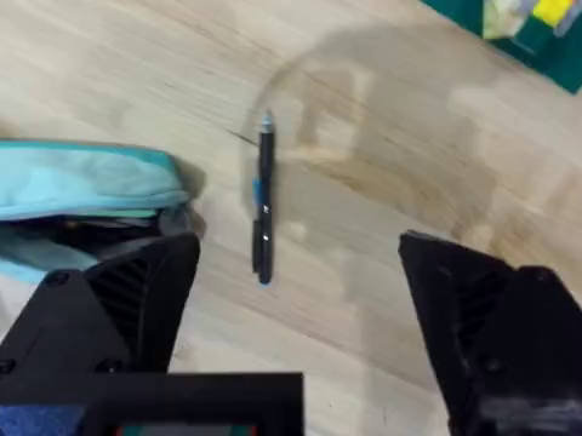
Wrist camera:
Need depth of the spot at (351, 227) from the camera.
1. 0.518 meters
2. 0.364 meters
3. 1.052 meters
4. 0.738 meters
2. 0.364 meters
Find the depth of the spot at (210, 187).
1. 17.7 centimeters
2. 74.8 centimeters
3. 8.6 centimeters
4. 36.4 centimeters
4. 36.4 centimeters
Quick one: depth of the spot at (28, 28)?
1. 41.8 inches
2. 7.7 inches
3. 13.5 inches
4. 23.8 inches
3. 13.5 inches
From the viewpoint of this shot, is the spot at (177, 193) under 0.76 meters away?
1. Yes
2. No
1. Yes
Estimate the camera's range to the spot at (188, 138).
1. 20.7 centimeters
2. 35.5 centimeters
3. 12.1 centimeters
2. 35.5 centimeters
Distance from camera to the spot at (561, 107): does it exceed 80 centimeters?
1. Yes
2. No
2. No
